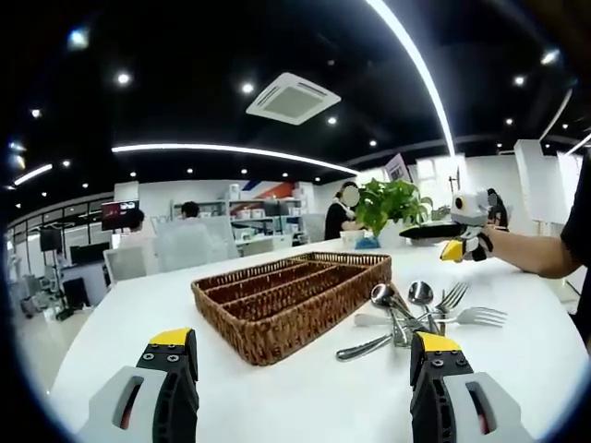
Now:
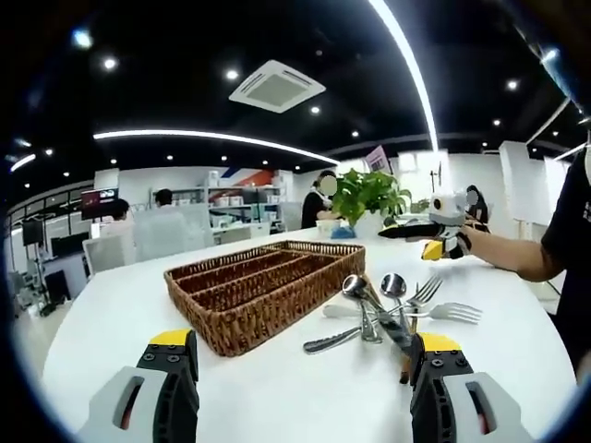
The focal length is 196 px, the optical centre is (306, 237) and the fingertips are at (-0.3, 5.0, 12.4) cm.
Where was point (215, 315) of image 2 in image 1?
[249, 324]
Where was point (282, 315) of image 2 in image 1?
[314, 324]
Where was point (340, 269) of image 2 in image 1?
[368, 278]
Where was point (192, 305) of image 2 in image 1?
[224, 315]
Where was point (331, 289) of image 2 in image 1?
[360, 298]
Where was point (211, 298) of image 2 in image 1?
[241, 308]
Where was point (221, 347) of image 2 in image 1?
[253, 356]
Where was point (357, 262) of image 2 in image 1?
[384, 272]
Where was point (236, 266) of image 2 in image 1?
[267, 277]
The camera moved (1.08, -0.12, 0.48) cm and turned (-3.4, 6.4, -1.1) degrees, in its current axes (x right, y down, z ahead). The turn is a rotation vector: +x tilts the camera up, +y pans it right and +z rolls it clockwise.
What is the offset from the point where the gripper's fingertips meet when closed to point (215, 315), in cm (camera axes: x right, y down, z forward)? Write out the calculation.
Same point in image 1: (249, 324)
Lens distortion: too large to triangulate
Estimated depth: about 15.0 cm
Right of the camera: about -8.0 cm
Down from the camera: about 6.9 cm
Offset = (right, down, depth) - fingertips = (-8.0, 6.9, 15.0) - (-0.3, 5.0, 12.4) = (-7.7, 1.9, 2.6) cm
Between the fingers? no
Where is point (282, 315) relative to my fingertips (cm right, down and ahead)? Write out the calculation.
Same point in image 1: (314, 324)
Lens distortion: small
With the camera's turn undone = (314, 324) rotated by (3.4, -6.4, 1.1) degrees = (291, 311)
Parallax in x = 291 - 282 = 9 px, too small to triangulate
Estimated depth: about 20.7 cm
Right of the camera: about -2.7 cm
Down from the camera: about 8.7 cm
Offset = (right, down, depth) - fingertips = (-2.7, 8.7, 20.7) - (-0.3, 5.0, 12.4) = (-2.4, 3.7, 8.3) cm
Between the fingers? no
